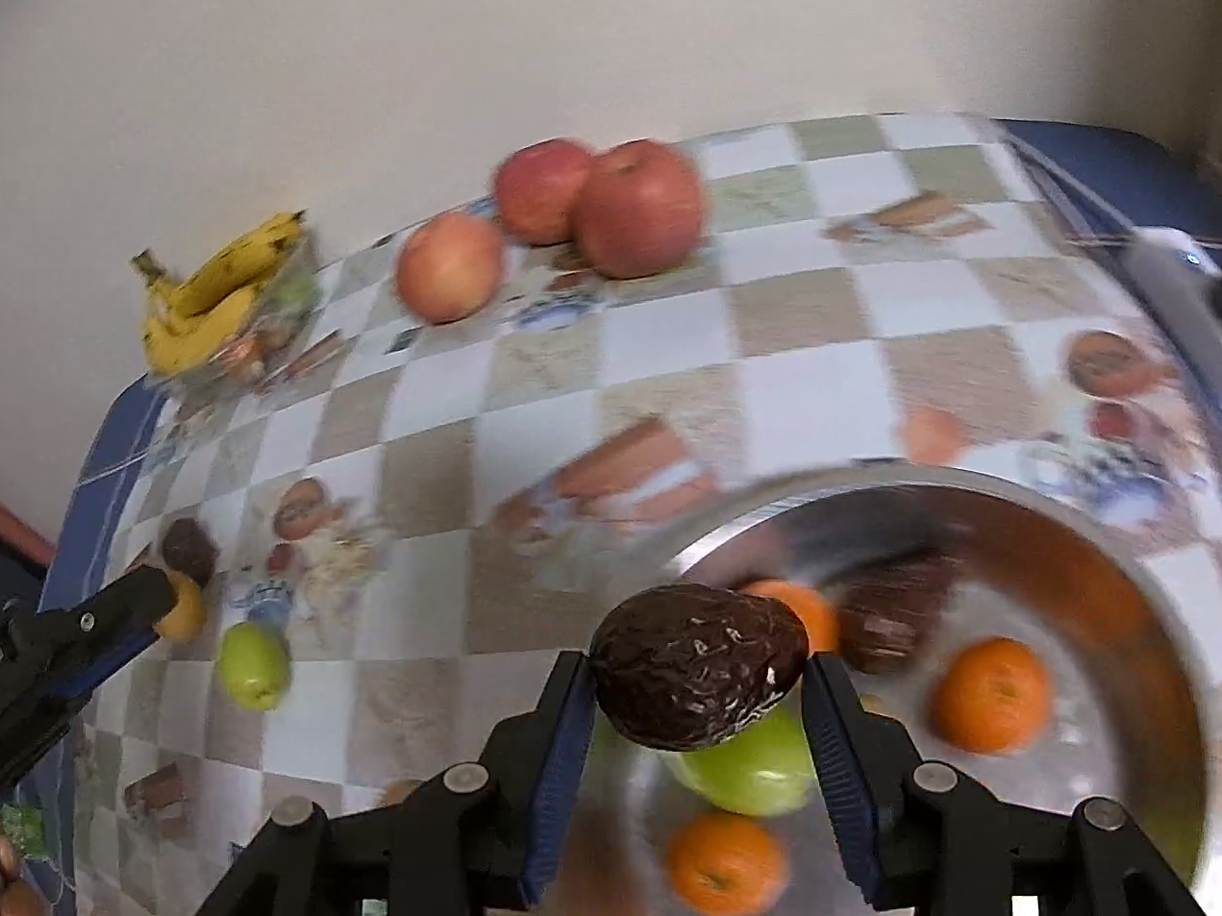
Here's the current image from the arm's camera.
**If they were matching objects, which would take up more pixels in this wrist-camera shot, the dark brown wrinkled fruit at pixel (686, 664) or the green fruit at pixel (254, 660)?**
The dark brown wrinkled fruit.

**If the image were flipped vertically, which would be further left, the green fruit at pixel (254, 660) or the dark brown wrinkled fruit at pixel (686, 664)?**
The green fruit.

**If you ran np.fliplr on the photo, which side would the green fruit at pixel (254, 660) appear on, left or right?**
Right.

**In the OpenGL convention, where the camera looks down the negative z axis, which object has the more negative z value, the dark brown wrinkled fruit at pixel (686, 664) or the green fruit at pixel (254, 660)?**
The green fruit.

